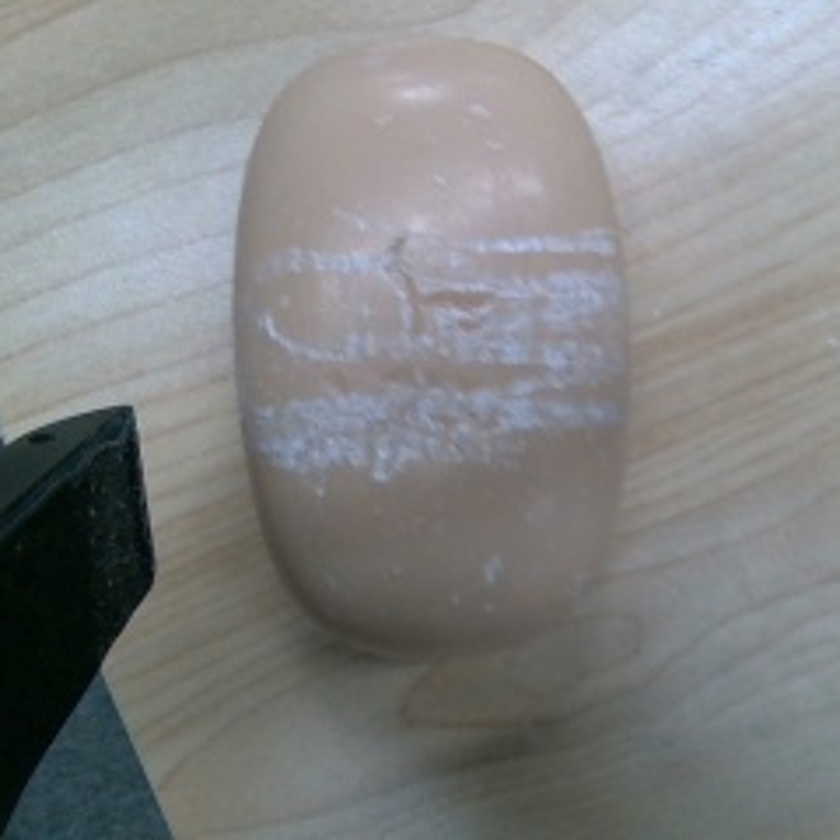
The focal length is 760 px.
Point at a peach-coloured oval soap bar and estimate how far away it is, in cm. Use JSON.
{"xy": [432, 288], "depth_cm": 10.2}
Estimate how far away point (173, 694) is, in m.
0.14
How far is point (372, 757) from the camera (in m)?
0.14
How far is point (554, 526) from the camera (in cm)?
10.7
